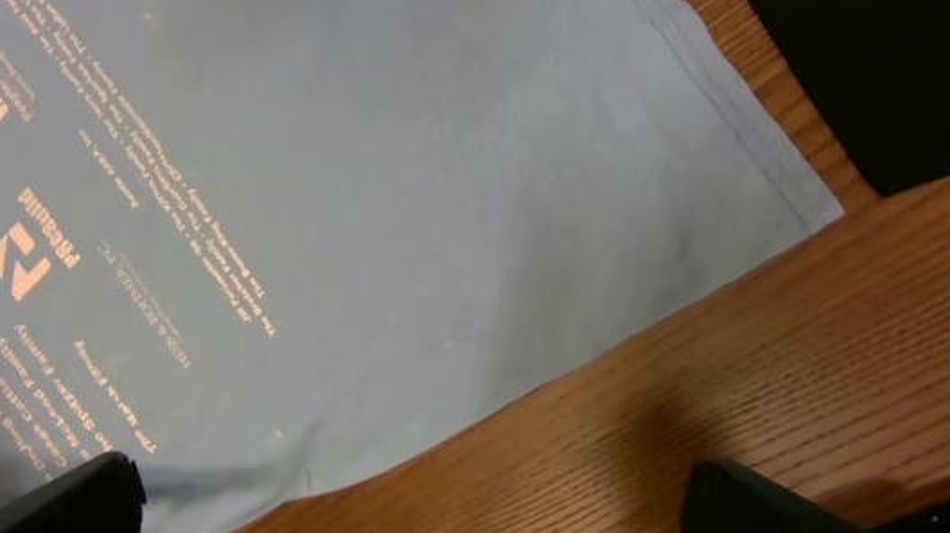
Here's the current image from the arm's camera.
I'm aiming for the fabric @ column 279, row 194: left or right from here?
left
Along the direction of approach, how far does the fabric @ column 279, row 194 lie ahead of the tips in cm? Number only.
23.0
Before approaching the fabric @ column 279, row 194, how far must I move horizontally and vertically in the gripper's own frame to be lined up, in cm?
left 7.3 / down 2.1
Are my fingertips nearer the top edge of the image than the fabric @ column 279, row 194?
no
